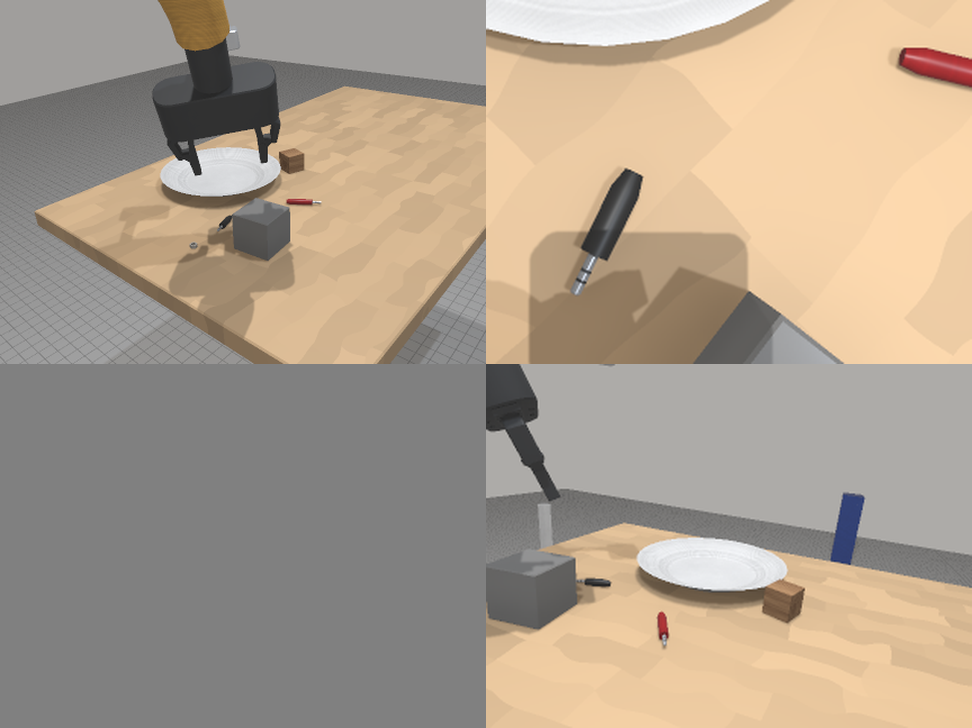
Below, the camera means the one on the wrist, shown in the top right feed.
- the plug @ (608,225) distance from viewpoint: 24.0 cm.
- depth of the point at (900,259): 26.3 cm.
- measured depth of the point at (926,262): 26.4 cm.
